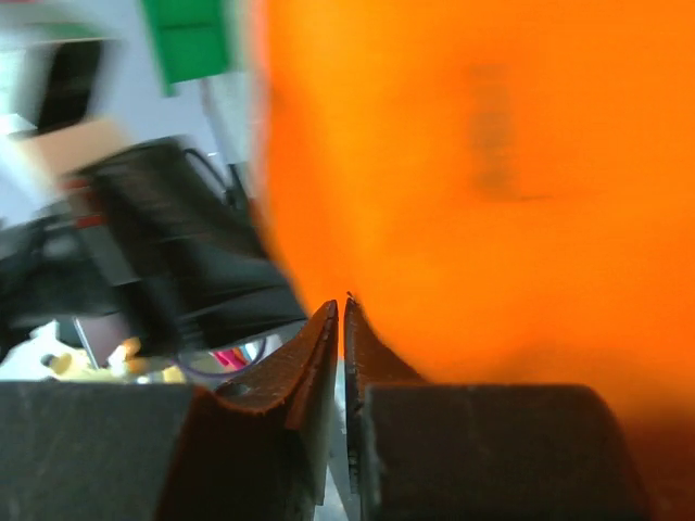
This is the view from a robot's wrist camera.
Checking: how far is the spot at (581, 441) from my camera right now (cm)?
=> Around 3.1 cm.
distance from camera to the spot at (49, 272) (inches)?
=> 8.3 in from the camera.
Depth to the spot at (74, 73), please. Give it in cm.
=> 17.0 cm from the camera.
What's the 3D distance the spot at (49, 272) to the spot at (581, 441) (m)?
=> It comes to 0.247 m.
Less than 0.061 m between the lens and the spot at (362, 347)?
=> No
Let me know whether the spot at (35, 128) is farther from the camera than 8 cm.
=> Yes
